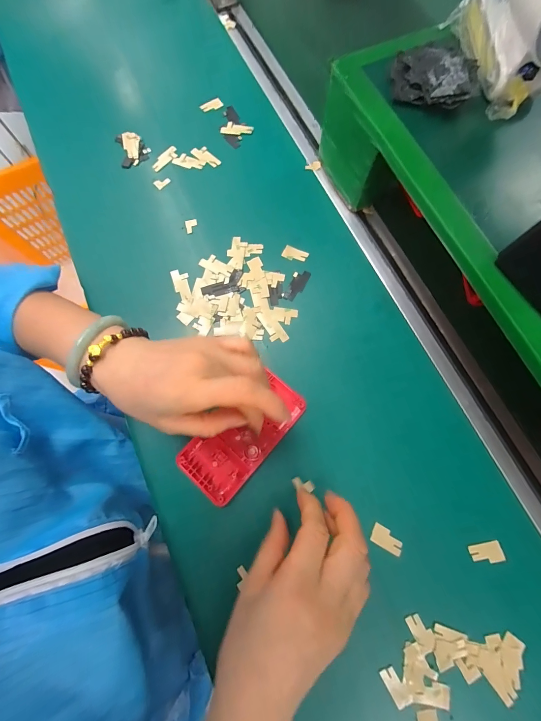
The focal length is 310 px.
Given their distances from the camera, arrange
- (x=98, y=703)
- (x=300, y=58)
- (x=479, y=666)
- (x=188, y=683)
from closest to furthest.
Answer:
1. (x=98, y=703)
2. (x=479, y=666)
3. (x=188, y=683)
4. (x=300, y=58)

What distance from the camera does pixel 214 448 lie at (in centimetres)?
30.1

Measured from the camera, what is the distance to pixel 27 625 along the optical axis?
0.553 ft

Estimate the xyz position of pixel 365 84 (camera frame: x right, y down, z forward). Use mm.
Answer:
(86, -251, 265)

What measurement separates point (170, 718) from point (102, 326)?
1.168ft

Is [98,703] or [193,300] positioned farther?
[193,300]

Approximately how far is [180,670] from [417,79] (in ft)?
1.82

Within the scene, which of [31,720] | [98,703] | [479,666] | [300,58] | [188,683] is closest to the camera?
[31,720]

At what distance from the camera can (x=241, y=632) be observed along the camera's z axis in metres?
0.20

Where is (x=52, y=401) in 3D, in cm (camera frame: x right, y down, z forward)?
(-18.5, 3.2, 26.5)

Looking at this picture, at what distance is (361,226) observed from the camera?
0.35 meters

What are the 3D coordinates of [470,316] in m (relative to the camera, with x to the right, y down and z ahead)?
(0.348, -0.082, 0.546)

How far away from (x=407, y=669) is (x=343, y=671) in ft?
0.17

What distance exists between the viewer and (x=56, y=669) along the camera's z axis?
0.587 feet

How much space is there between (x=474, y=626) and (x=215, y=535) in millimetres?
233

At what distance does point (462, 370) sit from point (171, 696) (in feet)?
1.35

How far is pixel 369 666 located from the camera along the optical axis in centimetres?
27.5

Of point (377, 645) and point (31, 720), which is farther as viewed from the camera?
point (377, 645)

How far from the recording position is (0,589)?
16.3cm

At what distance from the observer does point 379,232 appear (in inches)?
13.80

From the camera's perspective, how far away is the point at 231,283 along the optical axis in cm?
33.5

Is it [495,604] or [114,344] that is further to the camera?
[495,604]

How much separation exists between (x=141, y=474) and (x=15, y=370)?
15.2 centimetres
